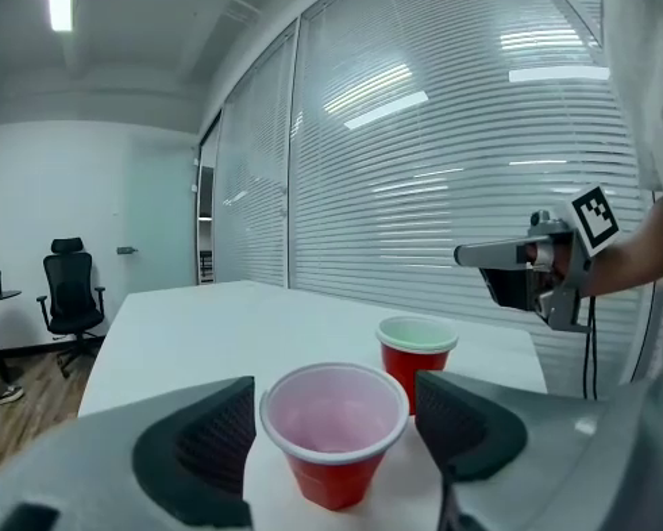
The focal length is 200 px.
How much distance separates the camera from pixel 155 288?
1950mm

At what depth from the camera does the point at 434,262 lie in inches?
19.04

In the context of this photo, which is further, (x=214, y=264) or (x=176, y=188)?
(x=176, y=188)

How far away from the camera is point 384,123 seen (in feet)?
1.833

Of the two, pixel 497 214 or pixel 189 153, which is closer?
pixel 497 214

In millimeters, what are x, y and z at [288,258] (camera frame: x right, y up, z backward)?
(-184, 30, -857)

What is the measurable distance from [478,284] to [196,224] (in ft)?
9.184

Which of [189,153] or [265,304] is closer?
[265,304]

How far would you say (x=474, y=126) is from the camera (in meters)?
0.393

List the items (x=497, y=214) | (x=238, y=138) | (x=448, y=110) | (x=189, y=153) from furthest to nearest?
(x=189, y=153)
(x=238, y=138)
(x=448, y=110)
(x=497, y=214)

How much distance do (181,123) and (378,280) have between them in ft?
10.341

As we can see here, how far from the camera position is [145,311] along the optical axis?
20.43 inches

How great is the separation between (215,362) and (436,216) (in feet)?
1.873

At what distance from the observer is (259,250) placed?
1026mm

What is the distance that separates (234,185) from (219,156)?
561 mm

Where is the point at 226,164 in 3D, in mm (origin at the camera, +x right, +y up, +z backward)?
(-798, 781, -1383)

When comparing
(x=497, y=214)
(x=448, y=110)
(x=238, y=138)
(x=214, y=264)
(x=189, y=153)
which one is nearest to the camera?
(x=497, y=214)

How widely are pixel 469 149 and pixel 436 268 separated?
311 millimetres

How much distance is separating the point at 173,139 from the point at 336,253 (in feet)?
9.269

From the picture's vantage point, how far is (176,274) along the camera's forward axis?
211.5cm

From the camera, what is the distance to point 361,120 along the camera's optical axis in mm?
613

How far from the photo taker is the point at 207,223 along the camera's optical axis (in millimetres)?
2364

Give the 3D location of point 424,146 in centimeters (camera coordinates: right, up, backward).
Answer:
(25.0, 32.6, -48.6)
